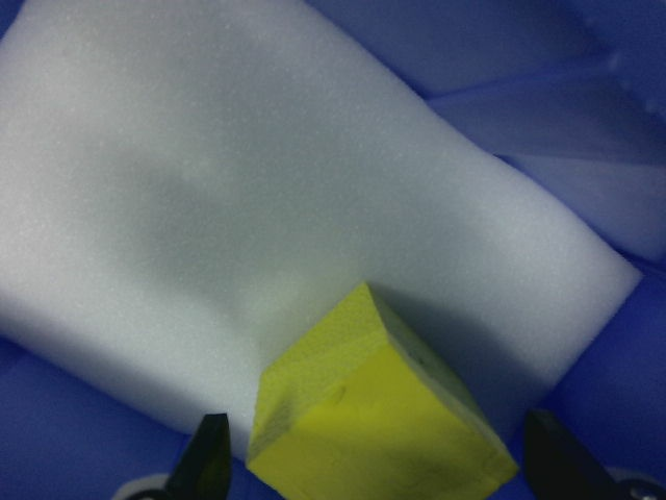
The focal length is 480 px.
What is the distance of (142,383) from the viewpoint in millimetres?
199

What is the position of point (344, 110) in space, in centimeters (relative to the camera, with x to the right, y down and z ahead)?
(0.3, -5.1, 17.7)

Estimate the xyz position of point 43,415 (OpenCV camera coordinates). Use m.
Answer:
(-0.104, 0.058, 0.170)

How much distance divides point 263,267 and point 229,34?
8.5 cm

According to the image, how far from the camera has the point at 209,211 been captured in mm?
185

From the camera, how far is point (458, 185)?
186mm

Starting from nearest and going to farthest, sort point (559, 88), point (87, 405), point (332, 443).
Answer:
point (559, 88), point (332, 443), point (87, 405)

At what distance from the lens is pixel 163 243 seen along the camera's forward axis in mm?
187

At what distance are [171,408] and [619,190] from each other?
0.601 ft

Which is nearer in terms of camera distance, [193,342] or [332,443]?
[332,443]

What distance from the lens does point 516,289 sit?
0.20m

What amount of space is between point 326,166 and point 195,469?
11.2 cm

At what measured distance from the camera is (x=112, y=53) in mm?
168

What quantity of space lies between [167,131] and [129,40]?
1.28 inches

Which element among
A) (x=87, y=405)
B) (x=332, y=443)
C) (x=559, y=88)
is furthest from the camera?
(x=87, y=405)

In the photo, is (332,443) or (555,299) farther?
(555,299)

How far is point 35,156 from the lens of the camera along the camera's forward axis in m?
0.17

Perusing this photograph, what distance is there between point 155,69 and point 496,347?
172 mm

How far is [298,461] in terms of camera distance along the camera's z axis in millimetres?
145

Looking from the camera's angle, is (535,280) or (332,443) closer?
(332,443)

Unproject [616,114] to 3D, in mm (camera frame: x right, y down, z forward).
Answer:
(54, -26, 93)

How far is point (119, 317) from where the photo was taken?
193mm

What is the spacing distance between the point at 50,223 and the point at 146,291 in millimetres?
43
